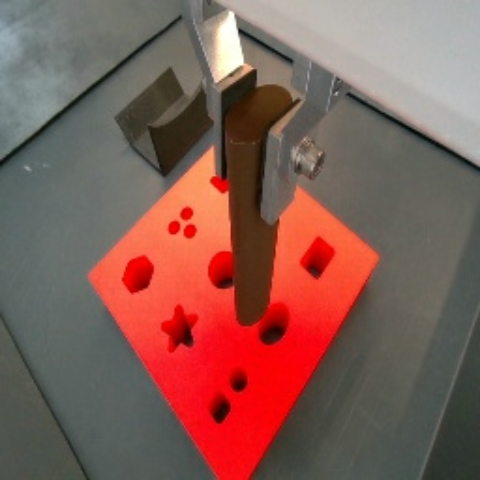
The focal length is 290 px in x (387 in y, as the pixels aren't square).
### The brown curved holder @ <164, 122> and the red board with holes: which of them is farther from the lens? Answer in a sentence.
Looking at the brown curved holder @ <164, 122> and the red board with holes, the one further back is the brown curved holder.

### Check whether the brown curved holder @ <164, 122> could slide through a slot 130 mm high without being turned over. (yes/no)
Yes

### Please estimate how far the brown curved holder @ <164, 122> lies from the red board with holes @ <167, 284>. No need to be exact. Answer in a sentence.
The segment joining the brown curved holder @ <164, 122> and the red board with holes @ <167, 284> has a length of 179 mm.

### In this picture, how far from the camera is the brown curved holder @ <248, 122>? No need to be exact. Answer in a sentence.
The brown curved holder @ <248, 122> appears at a camera distance of 125 mm.

